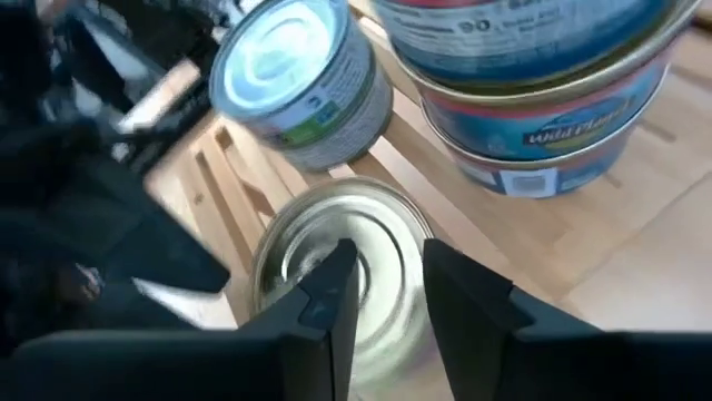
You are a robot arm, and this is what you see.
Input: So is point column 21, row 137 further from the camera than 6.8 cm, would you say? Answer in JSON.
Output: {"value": true}
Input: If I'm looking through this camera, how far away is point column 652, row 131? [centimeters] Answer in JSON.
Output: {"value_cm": 15.6}
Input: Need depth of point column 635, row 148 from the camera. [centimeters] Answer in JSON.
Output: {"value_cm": 15.6}
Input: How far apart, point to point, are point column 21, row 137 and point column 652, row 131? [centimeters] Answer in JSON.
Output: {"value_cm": 24.2}
